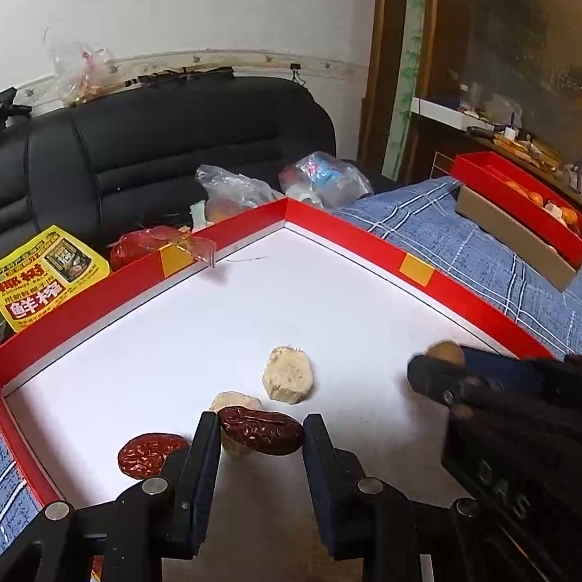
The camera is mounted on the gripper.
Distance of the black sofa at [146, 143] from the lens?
78.9 cm
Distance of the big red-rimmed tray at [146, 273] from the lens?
18.7 cm
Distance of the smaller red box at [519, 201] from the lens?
30.5 cm
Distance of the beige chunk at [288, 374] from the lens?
15.2 cm
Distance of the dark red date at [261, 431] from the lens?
11.4 cm
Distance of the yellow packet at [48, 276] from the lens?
58.2 cm
